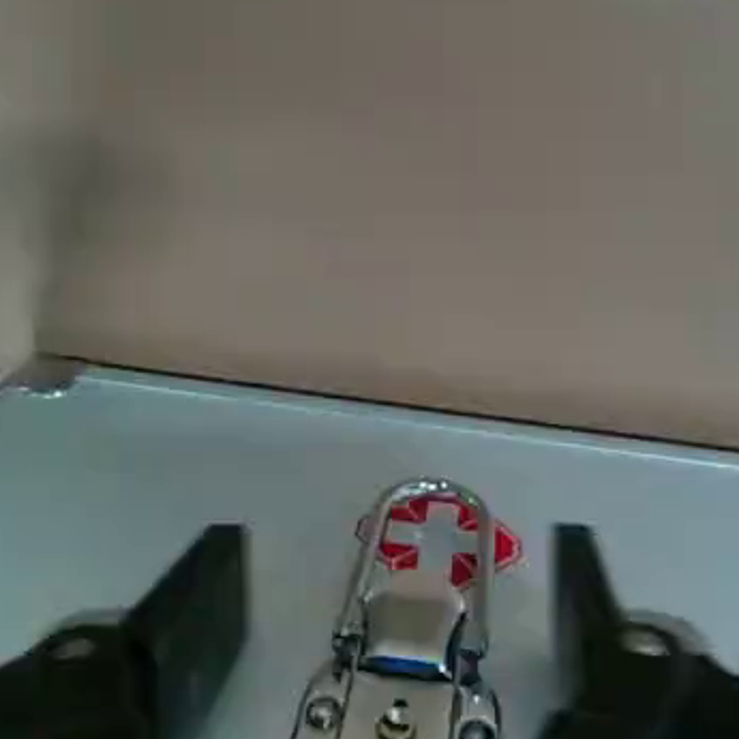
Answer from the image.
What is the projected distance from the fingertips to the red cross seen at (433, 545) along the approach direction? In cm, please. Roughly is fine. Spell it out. One centimetre.
